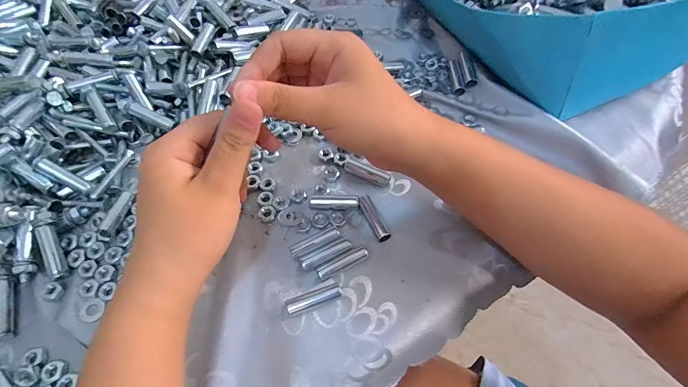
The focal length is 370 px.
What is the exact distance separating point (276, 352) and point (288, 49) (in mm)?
191

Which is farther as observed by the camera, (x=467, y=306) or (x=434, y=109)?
(x=434, y=109)

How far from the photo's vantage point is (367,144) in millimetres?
218

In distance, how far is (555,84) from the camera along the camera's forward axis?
0.31 meters

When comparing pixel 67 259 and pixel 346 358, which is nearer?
pixel 346 358

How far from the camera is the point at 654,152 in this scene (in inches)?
12.69

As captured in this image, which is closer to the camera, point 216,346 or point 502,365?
point 216,346

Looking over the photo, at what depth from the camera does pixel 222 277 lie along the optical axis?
271mm

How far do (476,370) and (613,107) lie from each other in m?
0.28

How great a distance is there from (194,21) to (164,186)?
0.772 ft

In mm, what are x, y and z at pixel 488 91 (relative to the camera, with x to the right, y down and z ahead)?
(137, -97, 348)

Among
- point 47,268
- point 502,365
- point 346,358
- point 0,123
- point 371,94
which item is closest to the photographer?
point 371,94

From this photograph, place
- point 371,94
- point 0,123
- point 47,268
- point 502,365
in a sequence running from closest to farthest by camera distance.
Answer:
point 371,94 < point 47,268 < point 0,123 < point 502,365

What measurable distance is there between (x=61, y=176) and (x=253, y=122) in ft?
0.66

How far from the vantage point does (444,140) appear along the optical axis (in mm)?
222

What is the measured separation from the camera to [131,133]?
32.7 cm

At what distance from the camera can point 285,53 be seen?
0.704ft

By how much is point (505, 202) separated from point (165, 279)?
202 mm

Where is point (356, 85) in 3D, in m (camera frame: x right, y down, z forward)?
(0.007, -0.062, 0.209)

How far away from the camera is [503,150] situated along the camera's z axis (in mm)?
233

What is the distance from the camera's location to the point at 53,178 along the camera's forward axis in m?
0.29

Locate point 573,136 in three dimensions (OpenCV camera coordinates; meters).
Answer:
(0.193, -0.048, 0.309)

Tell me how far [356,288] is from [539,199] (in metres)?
0.14
